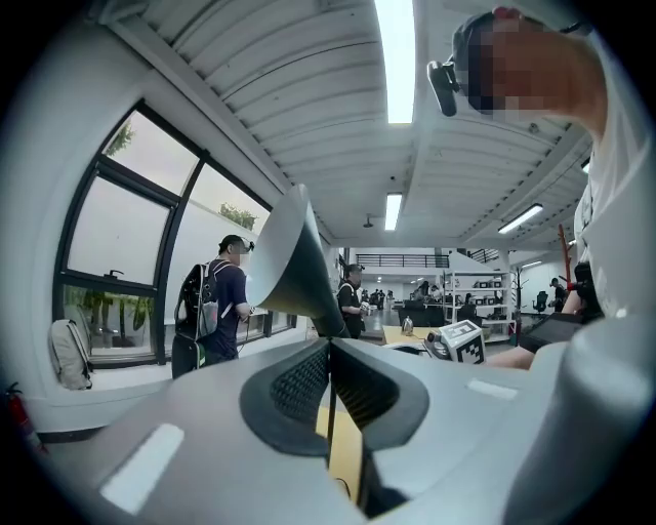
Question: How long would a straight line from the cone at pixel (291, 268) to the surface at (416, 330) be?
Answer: 2.40m

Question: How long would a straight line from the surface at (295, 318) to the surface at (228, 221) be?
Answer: 2.41m

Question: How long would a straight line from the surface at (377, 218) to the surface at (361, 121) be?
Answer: 2.21m

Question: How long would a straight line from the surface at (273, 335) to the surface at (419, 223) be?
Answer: 3.83m

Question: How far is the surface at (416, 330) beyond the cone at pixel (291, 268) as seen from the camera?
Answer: 1.77m

